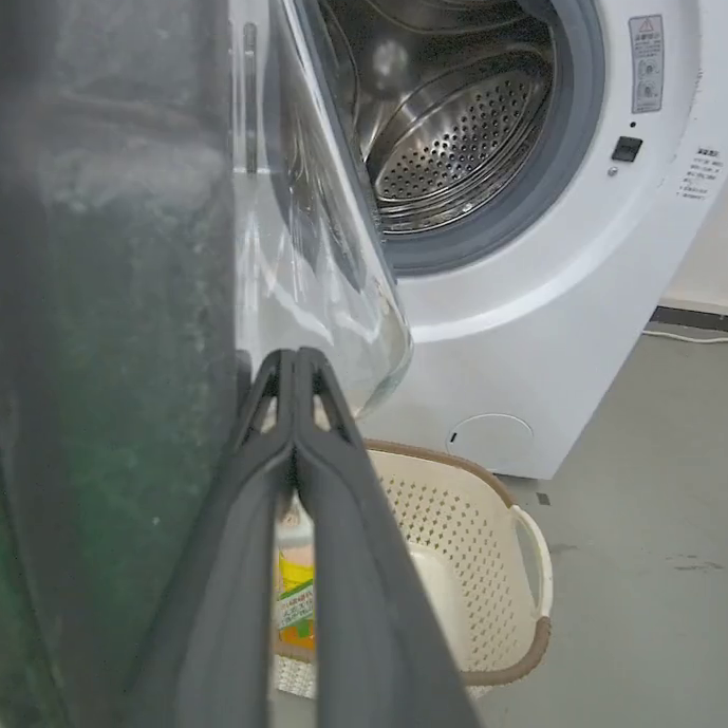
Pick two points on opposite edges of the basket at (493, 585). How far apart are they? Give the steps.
True size ≈ 22.6 cm
Endpoints: (438, 453), (529, 671)
Apparent size = sqrt((529 - 438)^2 + (671 - 453)^2) = 236 px
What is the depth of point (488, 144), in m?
0.776
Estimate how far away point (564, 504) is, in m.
0.733
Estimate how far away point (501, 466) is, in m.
0.716
